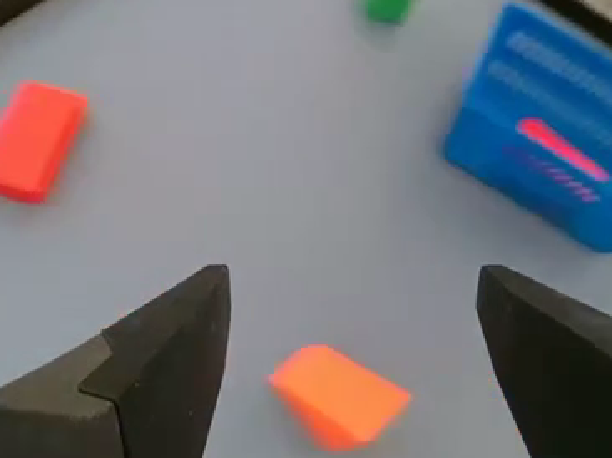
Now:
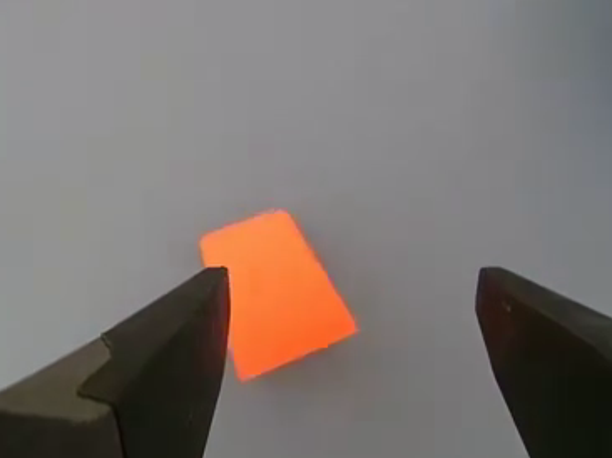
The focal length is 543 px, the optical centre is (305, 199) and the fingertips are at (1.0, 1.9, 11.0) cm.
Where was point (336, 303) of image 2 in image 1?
[388, 387]
